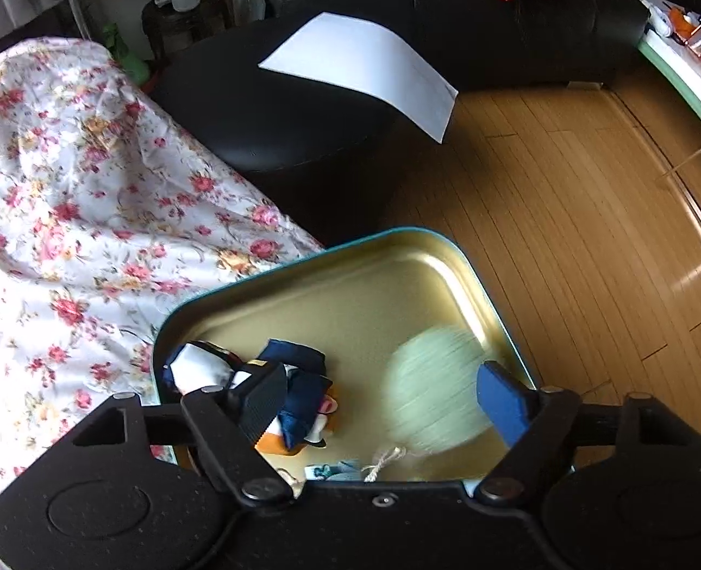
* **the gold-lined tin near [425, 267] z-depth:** 10.2 inches
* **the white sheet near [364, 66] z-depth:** 18.7 inches
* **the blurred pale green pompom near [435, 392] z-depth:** 7.4 inches
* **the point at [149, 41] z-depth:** 26.9 inches
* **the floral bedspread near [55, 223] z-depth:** 9.7 inches
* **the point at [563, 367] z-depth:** 24.0 inches
